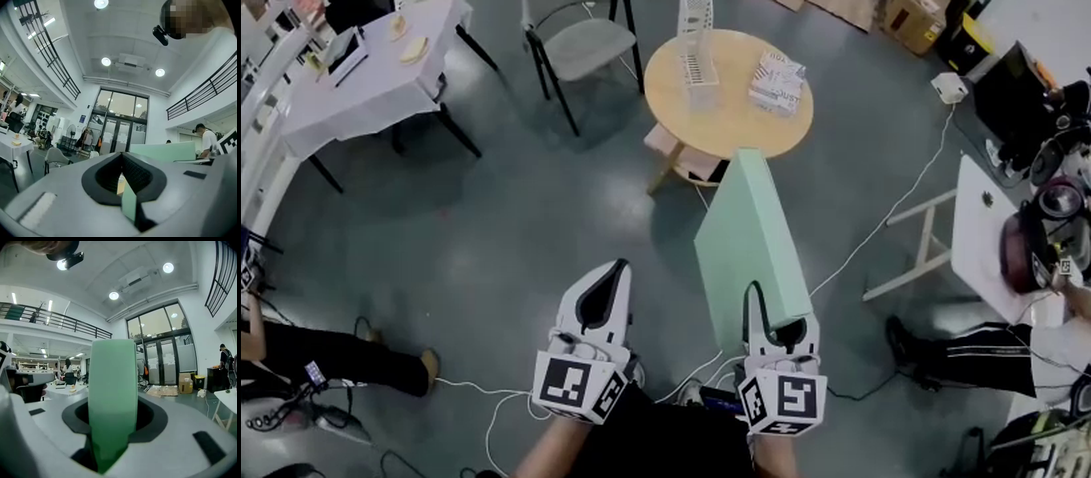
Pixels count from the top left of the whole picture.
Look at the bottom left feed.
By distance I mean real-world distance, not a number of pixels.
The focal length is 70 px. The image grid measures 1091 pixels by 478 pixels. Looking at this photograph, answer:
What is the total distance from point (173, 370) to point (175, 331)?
1.809 metres

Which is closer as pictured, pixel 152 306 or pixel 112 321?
pixel 152 306

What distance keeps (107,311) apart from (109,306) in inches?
15.76

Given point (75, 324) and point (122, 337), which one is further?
point (122, 337)

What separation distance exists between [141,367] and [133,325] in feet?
8.350

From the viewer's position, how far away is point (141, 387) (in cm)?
318.8

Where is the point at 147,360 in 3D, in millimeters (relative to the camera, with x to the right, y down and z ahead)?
(1494, 63, 3457)

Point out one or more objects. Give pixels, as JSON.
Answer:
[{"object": "folder", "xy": [113, 389]}]

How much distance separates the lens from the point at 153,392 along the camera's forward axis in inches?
96.83

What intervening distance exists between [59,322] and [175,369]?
5.541 m

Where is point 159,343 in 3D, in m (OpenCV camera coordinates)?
(2.004, -0.773, 3.087)

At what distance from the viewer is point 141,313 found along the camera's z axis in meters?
3.567

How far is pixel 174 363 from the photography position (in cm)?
265.3

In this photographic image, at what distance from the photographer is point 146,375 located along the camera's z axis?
3.076 metres

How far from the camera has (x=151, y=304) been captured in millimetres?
2936

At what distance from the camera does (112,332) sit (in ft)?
15.224

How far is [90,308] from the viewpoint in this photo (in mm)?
3361

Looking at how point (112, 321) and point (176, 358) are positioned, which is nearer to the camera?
point (176, 358)
